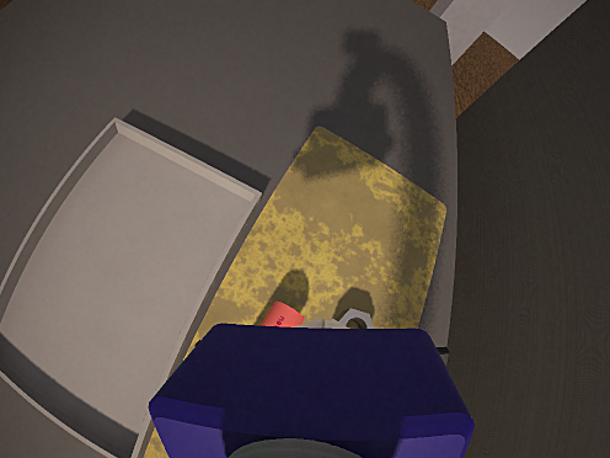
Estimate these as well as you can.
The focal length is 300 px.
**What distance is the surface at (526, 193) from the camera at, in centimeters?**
60.9cm

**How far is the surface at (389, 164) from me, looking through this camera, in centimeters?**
41.5cm

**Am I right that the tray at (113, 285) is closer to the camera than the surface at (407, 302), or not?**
Yes

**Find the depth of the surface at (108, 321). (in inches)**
9.6in

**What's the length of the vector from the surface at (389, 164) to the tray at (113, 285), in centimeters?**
37.5cm

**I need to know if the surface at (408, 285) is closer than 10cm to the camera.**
No

